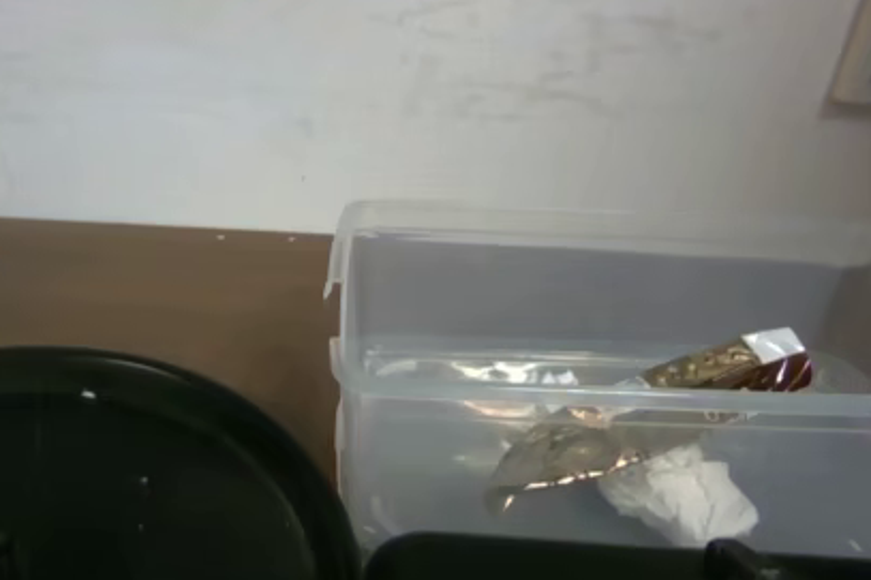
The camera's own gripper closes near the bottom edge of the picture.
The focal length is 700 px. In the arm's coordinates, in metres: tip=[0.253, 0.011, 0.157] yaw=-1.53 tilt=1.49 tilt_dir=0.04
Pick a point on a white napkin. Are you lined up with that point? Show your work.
White napkin: at (673, 495)
Going straight down, the gripper lands: below the picture
Gap right in the picture ~ 0.134 m
Gap up in the picture ~ 0.149 m
Picture right, in the arm's axes = (cos(yaw), sin(yaw)) = (cos(-1.53), sin(-1.53)) = (0.041, -0.999)
Picture up, in the arm's axes = (-sin(yaw), cos(yaw)) = (0.999, 0.041)
Move = gap right * picture right + gap up * picture up = 0.134 * (0.041, -0.999) + 0.149 * (0.999, 0.041) = (0.154, -0.128) m
Target = tip + move = (0.253, 0.011) + (0.154, -0.128) = (0.407, -0.117) m
Distance to move = sqrt(0.154**2 + (-0.128)**2) = 0.200 m
Lined up (within 0.02 m)? 0.200 >= 0.02, so no
